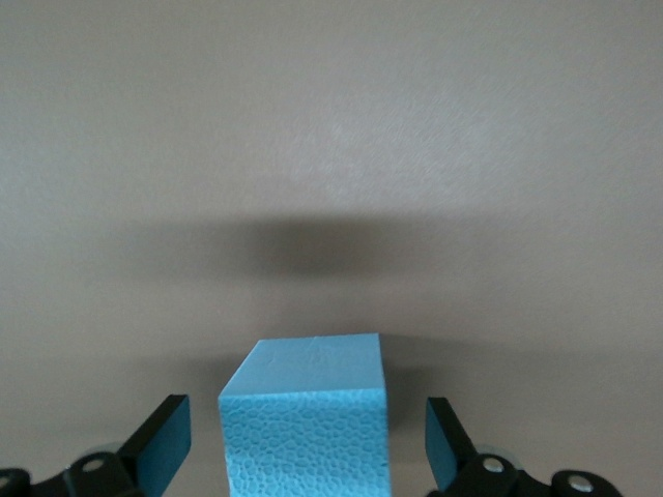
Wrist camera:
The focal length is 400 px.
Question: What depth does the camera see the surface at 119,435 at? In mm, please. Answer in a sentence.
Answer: It's roughly 205mm from the lens.

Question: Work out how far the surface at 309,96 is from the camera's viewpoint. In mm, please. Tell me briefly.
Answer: Approximately 173mm.

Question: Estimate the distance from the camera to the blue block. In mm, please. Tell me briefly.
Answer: About 135mm.

